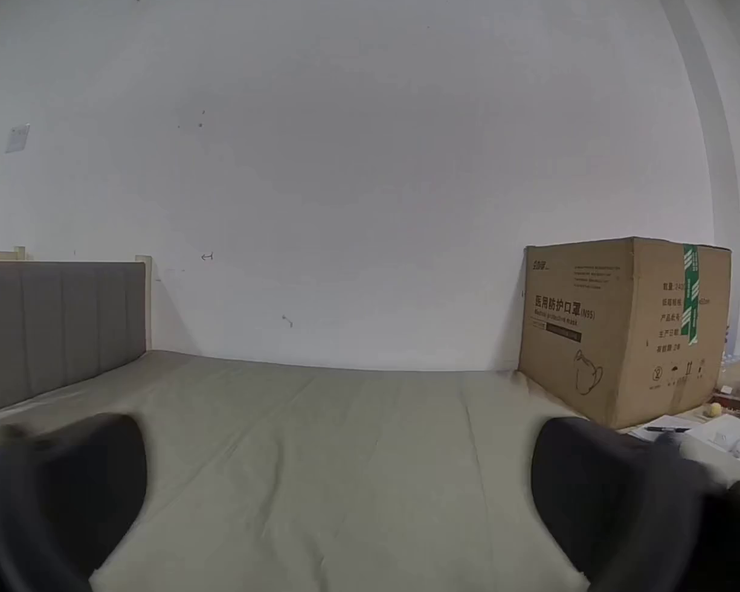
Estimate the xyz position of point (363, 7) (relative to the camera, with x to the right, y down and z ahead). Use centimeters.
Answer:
(-0.1, -126.6, 115.3)

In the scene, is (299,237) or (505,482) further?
(299,237)

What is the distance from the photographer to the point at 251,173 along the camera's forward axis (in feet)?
3.952

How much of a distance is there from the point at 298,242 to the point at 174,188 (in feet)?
1.876

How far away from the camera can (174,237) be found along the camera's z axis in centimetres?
120.7

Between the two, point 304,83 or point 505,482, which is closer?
point 505,482

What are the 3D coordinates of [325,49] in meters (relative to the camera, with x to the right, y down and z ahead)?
(-0.170, -1.022, 1.167)

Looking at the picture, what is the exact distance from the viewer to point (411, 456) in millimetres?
668

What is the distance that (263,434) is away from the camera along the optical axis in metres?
0.708

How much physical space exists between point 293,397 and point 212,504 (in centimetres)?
50.1

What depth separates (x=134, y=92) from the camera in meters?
1.117

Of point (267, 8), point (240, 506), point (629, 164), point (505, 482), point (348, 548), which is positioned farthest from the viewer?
point (629, 164)

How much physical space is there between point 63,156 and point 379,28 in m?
1.631

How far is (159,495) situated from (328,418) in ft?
1.511

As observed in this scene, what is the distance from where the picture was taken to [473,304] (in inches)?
51.41

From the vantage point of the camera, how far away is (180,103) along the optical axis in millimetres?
1146

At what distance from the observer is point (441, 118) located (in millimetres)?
1227

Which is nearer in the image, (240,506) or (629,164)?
(240,506)

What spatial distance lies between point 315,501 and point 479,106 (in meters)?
1.437

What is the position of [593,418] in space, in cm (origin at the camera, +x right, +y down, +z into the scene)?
(62.4, 35.6, 80.4)

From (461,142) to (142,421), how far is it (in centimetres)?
139.8

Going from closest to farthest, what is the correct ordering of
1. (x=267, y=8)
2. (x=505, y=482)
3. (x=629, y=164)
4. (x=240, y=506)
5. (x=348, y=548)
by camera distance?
(x=348, y=548), (x=240, y=506), (x=505, y=482), (x=267, y=8), (x=629, y=164)

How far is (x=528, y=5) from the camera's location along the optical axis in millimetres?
1183
